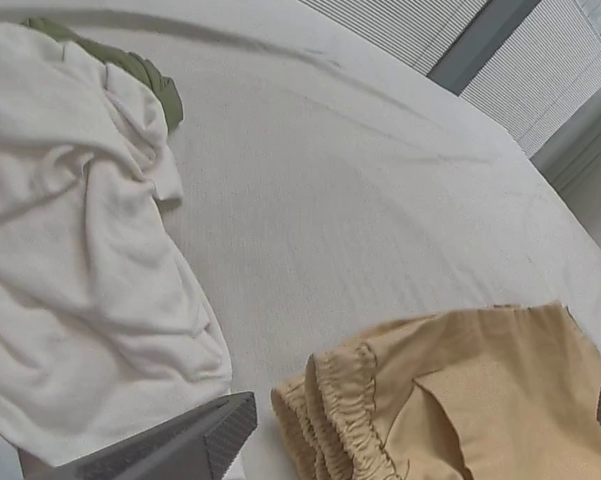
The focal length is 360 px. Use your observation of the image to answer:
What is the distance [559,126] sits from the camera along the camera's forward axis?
1.469m

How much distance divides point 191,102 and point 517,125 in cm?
162.0

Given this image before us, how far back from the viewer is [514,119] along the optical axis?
1425mm

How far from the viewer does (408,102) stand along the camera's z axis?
2.446ft

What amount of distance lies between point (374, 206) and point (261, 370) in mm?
232

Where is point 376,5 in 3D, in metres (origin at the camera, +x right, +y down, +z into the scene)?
(0.217, -0.812, 1.097)

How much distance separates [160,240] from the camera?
21.2cm

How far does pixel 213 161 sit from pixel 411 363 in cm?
22.4

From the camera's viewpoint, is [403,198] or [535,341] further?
[403,198]

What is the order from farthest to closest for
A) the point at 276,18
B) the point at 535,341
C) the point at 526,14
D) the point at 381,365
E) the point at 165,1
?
the point at 526,14 > the point at 276,18 > the point at 165,1 > the point at 535,341 > the point at 381,365

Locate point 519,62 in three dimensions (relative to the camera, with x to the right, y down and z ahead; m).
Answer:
(0.863, -0.745, 1.207)

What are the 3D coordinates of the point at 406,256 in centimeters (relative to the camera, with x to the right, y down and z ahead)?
(10.6, 1.7, 36.0)

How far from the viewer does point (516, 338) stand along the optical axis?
29.6 centimetres

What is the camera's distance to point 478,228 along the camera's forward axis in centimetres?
49.3

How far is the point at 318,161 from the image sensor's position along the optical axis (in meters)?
0.394

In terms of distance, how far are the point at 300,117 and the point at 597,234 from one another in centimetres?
190.6

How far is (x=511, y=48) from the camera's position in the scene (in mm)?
1156

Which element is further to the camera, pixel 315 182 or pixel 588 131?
pixel 588 131

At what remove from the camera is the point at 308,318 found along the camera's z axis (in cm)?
25.7

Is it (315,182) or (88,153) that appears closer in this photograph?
(88,153)

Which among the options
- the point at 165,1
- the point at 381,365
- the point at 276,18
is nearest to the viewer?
the point at 381,365

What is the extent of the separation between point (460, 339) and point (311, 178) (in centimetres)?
20.9

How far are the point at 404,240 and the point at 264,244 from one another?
164mm
